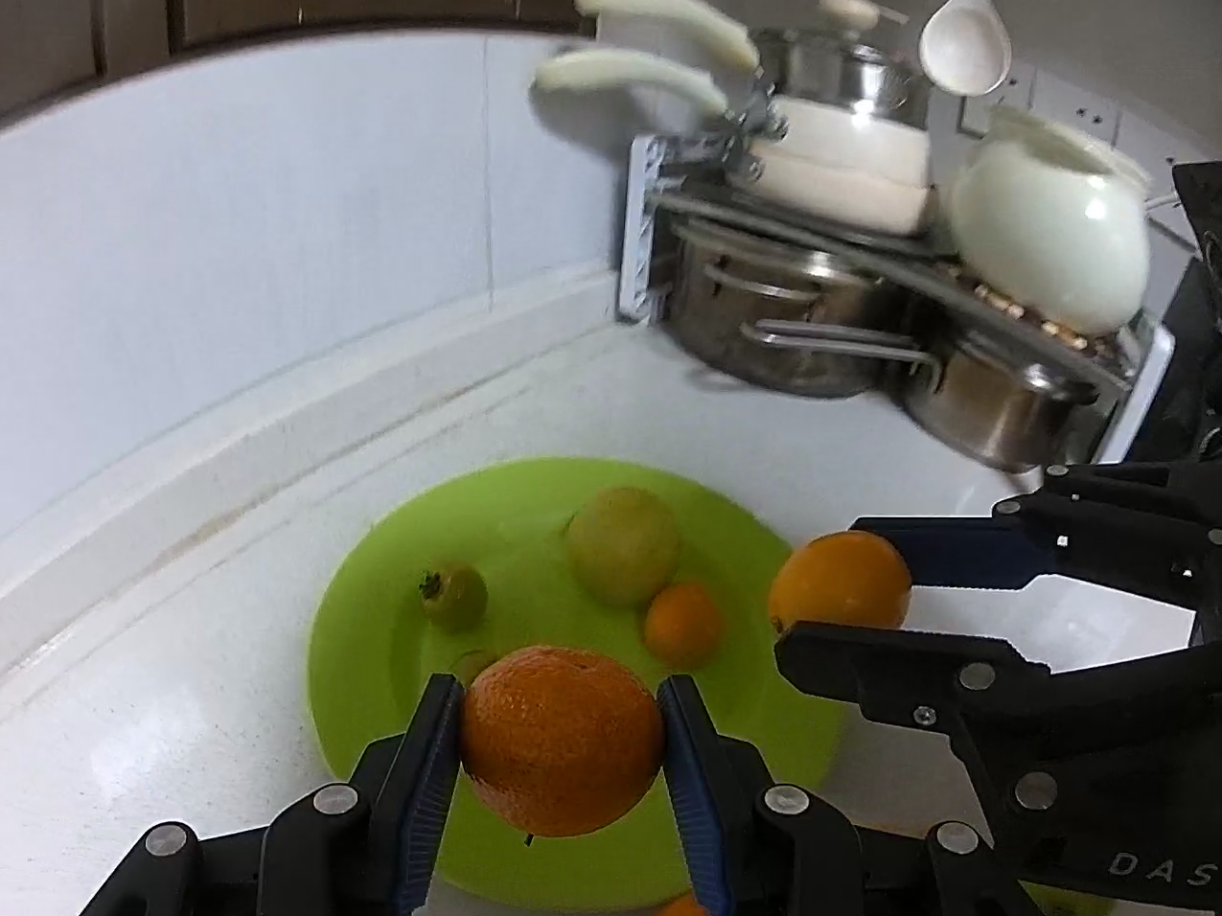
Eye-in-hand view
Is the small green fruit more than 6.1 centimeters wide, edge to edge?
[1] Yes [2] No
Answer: 2
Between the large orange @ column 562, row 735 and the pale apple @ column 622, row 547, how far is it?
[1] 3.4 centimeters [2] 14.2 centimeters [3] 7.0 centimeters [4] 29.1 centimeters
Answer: 2
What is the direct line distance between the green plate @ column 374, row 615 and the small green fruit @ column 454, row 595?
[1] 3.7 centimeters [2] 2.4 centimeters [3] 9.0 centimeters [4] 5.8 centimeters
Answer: 1
